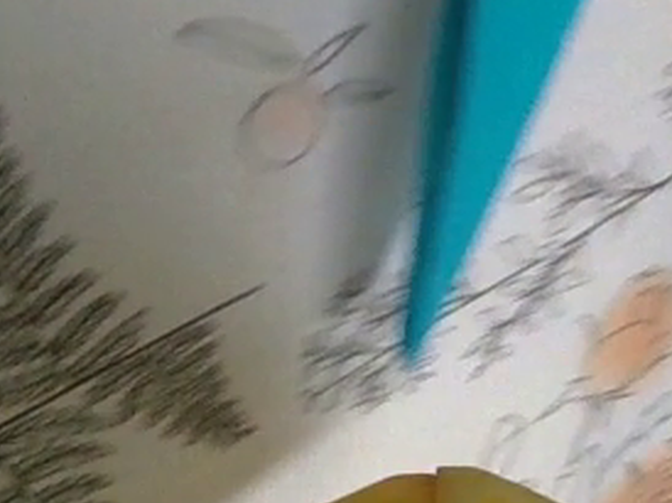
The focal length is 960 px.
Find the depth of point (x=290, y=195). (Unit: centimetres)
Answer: about 9.3 centimetres
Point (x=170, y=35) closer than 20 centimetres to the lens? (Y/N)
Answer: Y
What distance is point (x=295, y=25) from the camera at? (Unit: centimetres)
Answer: about 8.7 centimetres
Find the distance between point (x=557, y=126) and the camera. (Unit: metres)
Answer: about 0.109 metres
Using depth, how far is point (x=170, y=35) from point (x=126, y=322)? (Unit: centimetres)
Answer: about 2.6 centimetres
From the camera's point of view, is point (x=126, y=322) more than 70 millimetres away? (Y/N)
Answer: Y
